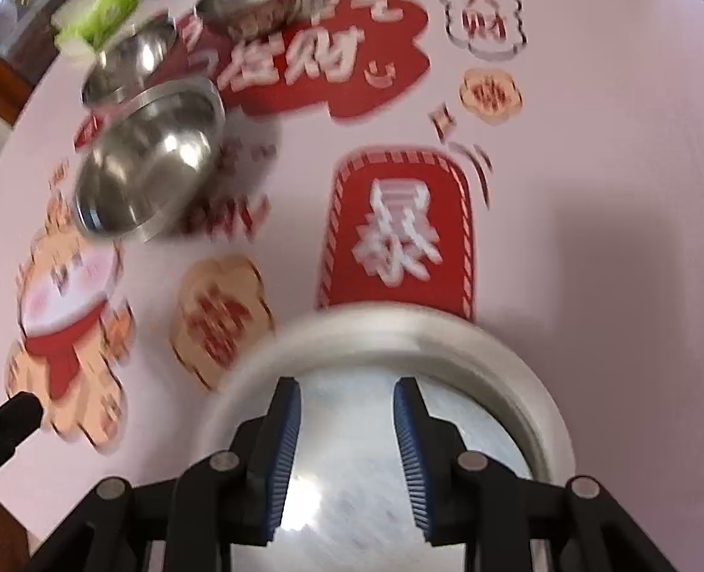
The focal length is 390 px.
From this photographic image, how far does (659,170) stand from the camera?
0.218 meters

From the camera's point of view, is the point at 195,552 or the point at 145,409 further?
the point at 145,409

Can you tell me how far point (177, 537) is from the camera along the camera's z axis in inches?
2.08

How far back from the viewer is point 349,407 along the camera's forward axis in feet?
0.664

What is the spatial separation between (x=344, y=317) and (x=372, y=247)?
55 mm

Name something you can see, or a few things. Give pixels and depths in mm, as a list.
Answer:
- patterned bowl [248, 14]: 285 mm
- white plate [525, 389]: 185 mm

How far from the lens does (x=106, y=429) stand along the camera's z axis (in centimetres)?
24.5

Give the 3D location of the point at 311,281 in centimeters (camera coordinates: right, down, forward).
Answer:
(-2.6, -0.3, 24.7)

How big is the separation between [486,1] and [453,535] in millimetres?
434

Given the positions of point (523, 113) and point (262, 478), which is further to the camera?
point (523, 113)

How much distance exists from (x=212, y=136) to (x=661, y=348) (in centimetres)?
33.6

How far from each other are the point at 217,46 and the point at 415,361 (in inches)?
15.19

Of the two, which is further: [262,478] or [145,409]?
[145,409]

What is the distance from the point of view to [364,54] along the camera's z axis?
0.980ft

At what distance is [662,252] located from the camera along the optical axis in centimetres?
20.3

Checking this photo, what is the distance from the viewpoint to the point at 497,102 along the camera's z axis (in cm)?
26.0

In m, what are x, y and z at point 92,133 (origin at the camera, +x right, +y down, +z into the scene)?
(-0.308, -0.182, 0.353)

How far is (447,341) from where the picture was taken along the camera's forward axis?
20.2 cm
